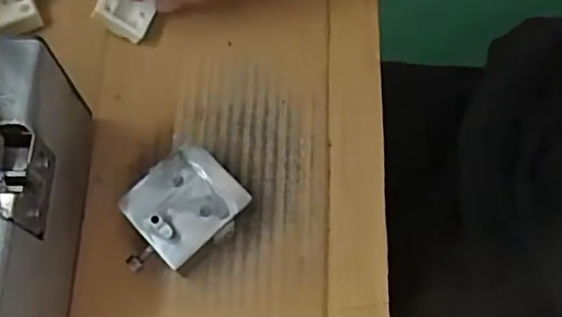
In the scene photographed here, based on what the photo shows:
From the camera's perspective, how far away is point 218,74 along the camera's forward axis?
1.073 feet

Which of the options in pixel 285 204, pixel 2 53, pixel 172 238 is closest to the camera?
pixel 2 53

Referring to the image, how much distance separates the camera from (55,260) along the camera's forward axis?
10.37 inches

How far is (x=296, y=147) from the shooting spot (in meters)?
0.312

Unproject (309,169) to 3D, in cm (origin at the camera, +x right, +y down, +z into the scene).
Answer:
(1.5, 0.6, 30.7)

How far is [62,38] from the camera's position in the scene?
0.337 metres

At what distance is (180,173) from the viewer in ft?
0.925

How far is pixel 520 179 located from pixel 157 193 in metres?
0.266

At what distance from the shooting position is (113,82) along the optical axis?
325 mm

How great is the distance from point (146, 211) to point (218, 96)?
80mm

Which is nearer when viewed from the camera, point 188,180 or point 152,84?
point 188,180

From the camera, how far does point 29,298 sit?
25.6cm

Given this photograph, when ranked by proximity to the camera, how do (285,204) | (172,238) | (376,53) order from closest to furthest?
(172,238), (285,204), (376,53)

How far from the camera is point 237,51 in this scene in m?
0.332

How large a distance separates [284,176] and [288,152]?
0.045 feet

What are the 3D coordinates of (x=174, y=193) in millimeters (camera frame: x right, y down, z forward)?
(-50, 16, 277)

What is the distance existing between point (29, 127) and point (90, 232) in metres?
0.076

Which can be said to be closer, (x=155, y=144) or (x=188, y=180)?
(x=188, y=180)

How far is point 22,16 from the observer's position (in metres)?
0.326

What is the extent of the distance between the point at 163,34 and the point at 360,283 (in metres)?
0.173

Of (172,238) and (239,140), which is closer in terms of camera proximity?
(172,238)

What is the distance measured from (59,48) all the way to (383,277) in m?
0.217

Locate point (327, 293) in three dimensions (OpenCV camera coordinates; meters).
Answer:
(0.022, 0.065, 0.282)
